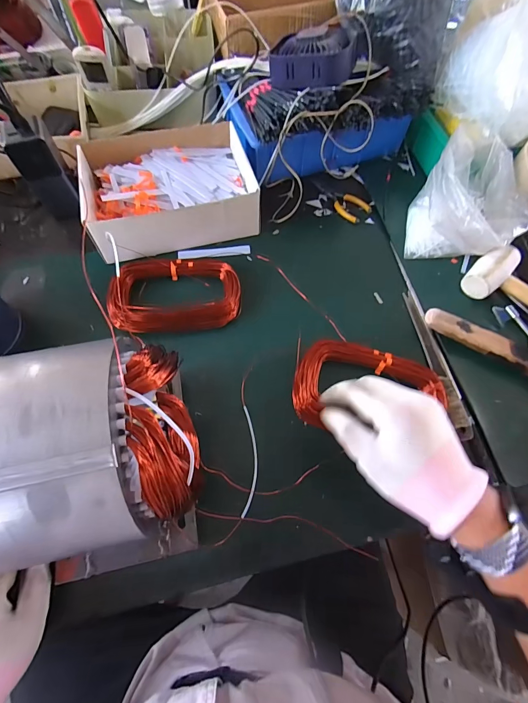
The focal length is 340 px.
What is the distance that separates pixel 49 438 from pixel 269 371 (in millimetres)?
273

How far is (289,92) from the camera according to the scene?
514 mm

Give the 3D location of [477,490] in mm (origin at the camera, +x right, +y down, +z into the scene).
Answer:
(155, 101, 248)

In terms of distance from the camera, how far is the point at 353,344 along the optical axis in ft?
1.48

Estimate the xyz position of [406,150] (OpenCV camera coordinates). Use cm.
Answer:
(26.8, -37.9, 64.1)

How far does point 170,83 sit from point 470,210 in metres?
0.54

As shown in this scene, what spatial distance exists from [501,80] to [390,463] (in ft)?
1.74

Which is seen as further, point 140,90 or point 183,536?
point 140,90

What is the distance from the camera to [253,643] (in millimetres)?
377

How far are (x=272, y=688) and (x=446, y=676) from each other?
1.03 m

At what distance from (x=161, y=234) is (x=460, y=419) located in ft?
1.56

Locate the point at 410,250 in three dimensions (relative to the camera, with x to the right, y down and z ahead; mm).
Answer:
(227, -156, 526)

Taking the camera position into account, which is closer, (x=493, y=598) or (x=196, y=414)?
(x=493, y=598)

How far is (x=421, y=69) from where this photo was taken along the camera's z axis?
54.0 cm

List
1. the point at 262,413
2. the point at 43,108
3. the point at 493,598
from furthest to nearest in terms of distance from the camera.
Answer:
1. the point at 43,108
2. the point at 262,413
3. the point at 493,598

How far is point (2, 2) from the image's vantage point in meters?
0.73

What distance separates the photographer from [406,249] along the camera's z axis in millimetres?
530

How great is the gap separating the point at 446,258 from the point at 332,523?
1.383 feet

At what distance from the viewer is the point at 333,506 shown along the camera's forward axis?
37.7 cm

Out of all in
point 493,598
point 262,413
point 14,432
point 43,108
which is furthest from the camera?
point 43,108

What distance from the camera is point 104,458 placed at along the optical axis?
0.20 meters

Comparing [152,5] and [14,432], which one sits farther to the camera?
[152,5]

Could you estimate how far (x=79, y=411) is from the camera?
0.682 ft
